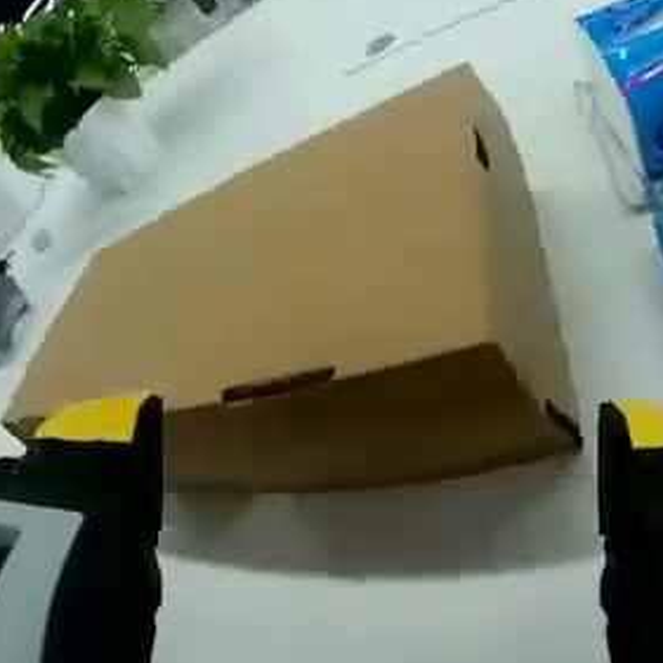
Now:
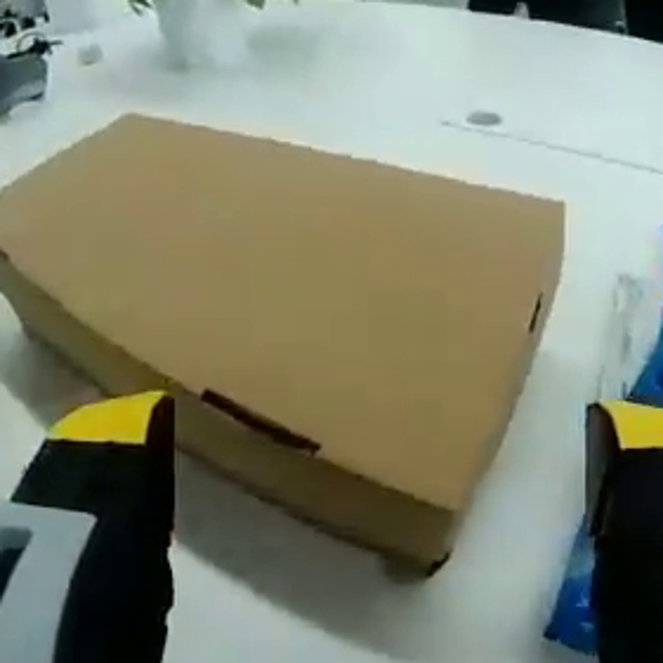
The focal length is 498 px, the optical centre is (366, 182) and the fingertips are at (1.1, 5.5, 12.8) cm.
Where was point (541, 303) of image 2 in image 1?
[483, 139]
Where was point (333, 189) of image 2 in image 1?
[284, 182]
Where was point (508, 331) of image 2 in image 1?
[463, 175]
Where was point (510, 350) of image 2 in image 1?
[475, 187]
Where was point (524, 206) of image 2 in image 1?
[436, 84]
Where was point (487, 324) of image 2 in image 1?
[443, 183]
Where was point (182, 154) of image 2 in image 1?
[152, 248]
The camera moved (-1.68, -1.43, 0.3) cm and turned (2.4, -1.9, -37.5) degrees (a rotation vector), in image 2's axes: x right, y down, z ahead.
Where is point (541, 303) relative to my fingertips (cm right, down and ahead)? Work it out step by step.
Same point in image 1: (483, 139)
Lens distortion: too large to triangulate
Depth ≈ 17.4 cm
Right of the camera ≈ 6.5 cm
Down from the camera ≈ 4.5 cm
Offset = (right, down, depth) - fingertips = (6.5, 4.5, 17.4) - (1.1, 5.5, 12.8) = (5.4, -1.0, 4.6) cm
Between the fingers? no
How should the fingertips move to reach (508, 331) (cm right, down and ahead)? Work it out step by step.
Same point in image 1: (463, 175)
Lens distortion: too large to triangulate
Depth ≈ 15.3 cm
Right of the camera ≈ 4.6 cm
Down from the camera ≈ 4.9 cm
Offset = (right, down, depth) - fingertips = (4.6, 4.9, 15.3) - (1.1, 5.5, 12.8) = (3.5, -0.6, 2.5) cm
Between the fingers? no
